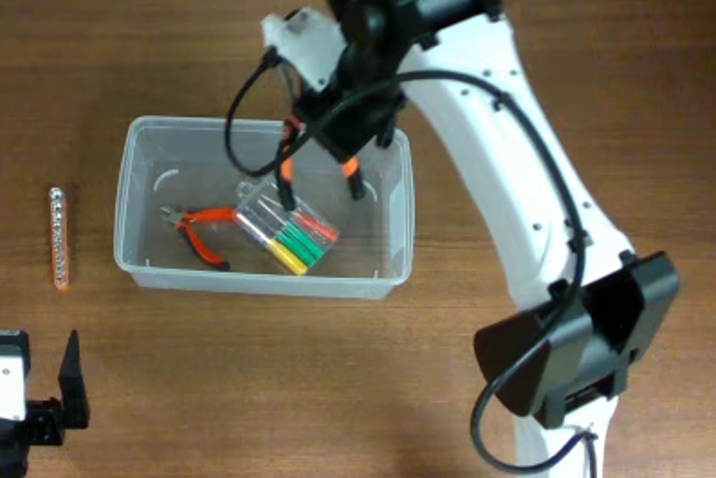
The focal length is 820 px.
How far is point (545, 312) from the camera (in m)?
0.468
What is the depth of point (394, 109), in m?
0.704
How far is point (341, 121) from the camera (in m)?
0.691
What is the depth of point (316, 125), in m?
0.685
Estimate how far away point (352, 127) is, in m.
0.691
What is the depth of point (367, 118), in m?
0.680
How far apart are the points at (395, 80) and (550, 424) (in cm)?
26.4
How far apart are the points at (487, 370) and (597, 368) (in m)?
0.073
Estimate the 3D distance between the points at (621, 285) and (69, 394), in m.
0.460
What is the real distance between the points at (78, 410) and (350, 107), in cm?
35.9
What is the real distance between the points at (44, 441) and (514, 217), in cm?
46.4
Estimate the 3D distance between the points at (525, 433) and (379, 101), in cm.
27.2
